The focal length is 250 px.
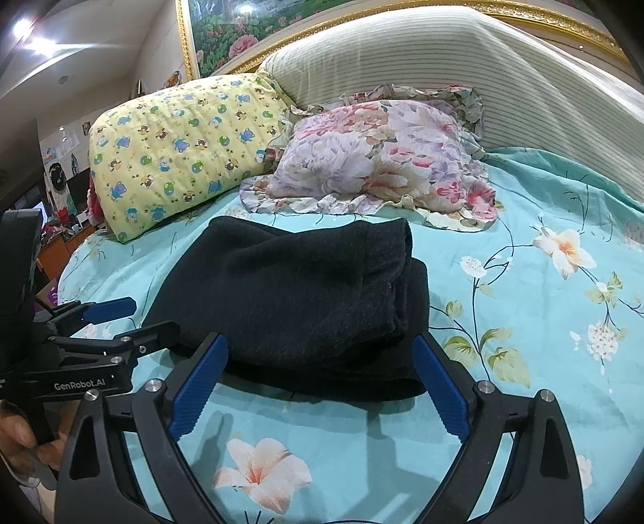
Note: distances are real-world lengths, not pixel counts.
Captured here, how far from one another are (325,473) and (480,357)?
0.463 feet

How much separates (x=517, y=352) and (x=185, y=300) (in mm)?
289

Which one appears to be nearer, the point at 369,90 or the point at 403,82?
the point at 403,82

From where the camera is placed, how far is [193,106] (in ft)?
1.42

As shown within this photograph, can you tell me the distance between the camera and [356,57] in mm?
381

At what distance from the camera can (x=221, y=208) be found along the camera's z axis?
1.548 ft

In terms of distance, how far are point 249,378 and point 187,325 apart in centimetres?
6.7

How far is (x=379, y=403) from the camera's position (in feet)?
0.50

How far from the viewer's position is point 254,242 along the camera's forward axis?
23.8 cm

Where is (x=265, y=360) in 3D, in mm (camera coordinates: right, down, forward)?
(-35, 61, 151)

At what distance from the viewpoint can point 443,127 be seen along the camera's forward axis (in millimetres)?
331

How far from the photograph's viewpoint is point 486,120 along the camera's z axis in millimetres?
318

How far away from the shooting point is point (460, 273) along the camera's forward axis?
0.761 feet

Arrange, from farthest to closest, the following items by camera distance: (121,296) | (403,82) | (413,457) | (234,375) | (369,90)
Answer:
(369,90)
(403,82)
(121,296)
(234,375)
(413,457)

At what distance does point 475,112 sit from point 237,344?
1.644 feet

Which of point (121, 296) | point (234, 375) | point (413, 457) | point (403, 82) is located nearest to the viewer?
point (413, 457)

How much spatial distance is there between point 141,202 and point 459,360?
548 millimetres

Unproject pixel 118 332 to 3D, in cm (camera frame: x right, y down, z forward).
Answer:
(-27.5, 9.0, 24.7)

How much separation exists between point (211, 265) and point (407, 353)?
0.632 ft

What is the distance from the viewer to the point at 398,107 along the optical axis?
359 millimetres

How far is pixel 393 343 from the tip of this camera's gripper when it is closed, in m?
0.05

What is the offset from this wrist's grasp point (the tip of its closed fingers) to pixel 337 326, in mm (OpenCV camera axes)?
(9, -3, 8)

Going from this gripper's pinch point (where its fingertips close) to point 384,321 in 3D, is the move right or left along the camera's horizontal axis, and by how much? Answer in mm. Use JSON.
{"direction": "right", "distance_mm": 33}

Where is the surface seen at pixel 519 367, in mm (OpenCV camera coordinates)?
(155, 79, 133)

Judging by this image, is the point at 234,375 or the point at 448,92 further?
the point at 448,92

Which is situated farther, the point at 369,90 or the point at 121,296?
the point at 369,90

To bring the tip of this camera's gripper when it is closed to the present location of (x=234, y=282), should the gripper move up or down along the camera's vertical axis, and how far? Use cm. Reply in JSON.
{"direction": "up", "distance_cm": 2.2}
